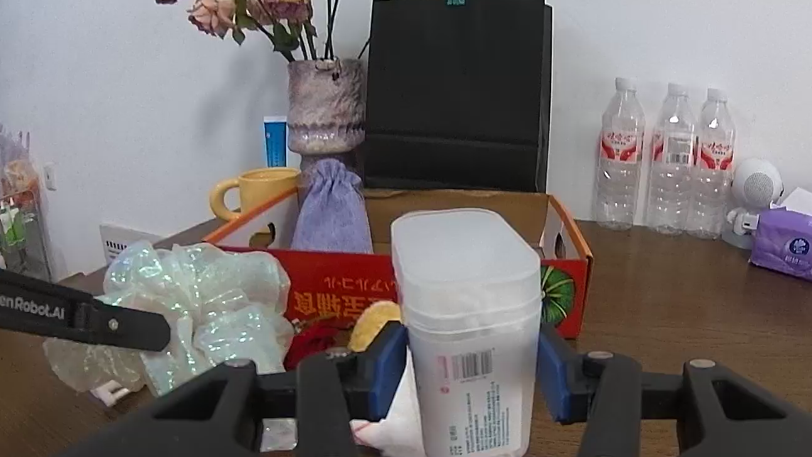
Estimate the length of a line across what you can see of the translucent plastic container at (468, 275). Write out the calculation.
Real span: about 3.5 cm
Edges: (409, 340), (538, 330)
Apparent span = sqrt((538 - 409)^2 + (340 - 330)^2) = 129 px
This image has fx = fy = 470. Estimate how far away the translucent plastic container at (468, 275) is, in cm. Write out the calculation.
Depth = focal length * real span / apparent span = 470 * 3.5 / 129 = 12.8 cm
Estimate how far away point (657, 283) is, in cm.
48.9
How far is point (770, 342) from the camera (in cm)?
35.6
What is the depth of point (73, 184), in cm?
110.3
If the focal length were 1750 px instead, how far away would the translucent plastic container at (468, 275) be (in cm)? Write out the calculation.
Depth = focal length * real span / apparent span = 1750 * 3.5 / 129 = 47.5 cm
